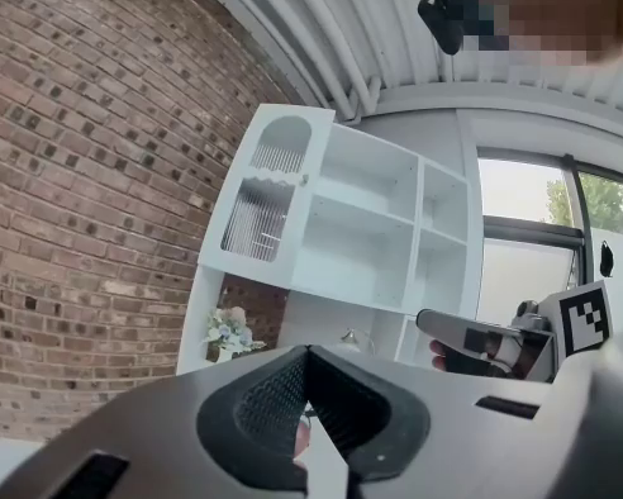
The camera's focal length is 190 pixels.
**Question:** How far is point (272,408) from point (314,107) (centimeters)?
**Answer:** about 168.6 centimetres

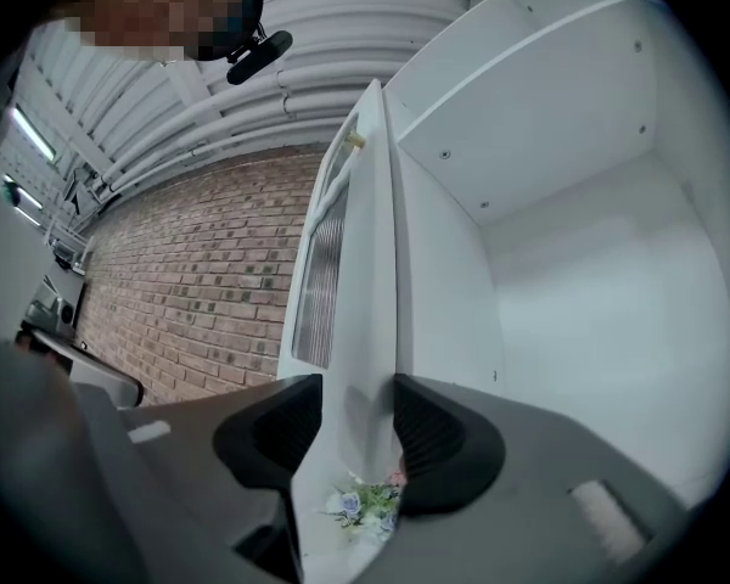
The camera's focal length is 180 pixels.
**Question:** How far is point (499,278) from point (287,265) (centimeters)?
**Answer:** about 66.0 centimetres

